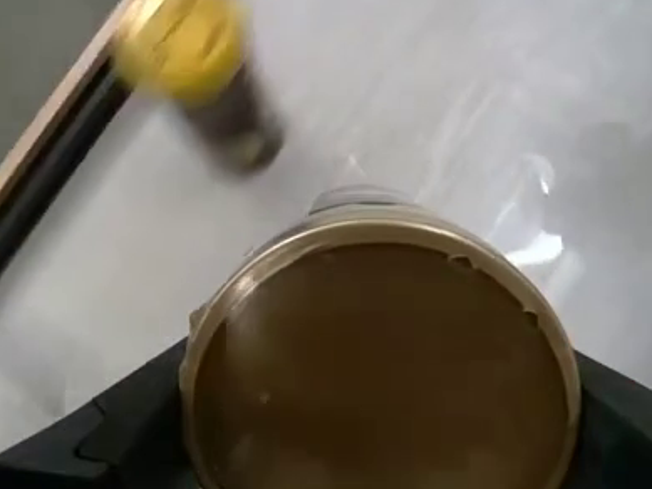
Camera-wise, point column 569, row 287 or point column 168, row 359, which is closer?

Point column 168, row 359

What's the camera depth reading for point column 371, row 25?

31.5cm

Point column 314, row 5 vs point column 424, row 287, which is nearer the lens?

Point column 424, row 287

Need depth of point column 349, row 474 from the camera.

8.0cm

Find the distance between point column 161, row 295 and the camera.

29.6cm

